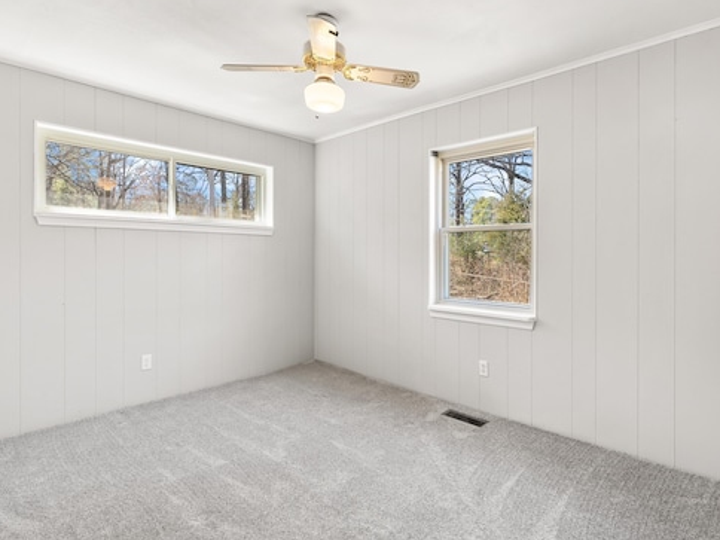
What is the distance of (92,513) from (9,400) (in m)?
1.34

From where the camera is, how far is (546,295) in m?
2.74

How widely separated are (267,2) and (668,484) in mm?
3206

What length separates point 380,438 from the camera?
2752mm

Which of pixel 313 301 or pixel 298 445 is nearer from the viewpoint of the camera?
pixel 298 445

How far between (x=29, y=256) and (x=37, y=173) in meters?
0.57

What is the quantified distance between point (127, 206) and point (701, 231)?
393 cm

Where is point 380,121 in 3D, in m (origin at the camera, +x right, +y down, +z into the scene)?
(0.20, -1.37, 3.78)

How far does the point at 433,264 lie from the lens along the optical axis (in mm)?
3460

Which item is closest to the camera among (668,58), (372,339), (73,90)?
(668,58)

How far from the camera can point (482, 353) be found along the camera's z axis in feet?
10.2

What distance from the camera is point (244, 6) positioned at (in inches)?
81.8

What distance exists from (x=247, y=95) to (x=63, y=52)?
1.12 metres

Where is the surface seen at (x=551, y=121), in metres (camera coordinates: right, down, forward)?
(1.29, -1.00, 2.68)

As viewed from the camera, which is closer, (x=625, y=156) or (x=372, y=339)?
(x=625, y=156)

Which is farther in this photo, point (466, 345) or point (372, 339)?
point (372, 339)

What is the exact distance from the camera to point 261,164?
4115 millimetres

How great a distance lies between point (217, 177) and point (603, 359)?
348 centimetres

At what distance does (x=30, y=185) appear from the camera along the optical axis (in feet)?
9.61

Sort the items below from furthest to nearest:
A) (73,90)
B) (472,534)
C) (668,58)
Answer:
(73,90), (668,58), (472,534)

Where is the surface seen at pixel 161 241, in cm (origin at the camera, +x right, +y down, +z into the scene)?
(-162, -23, 353)

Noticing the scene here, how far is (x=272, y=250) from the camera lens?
4.24m

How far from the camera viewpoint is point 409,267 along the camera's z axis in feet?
11.8
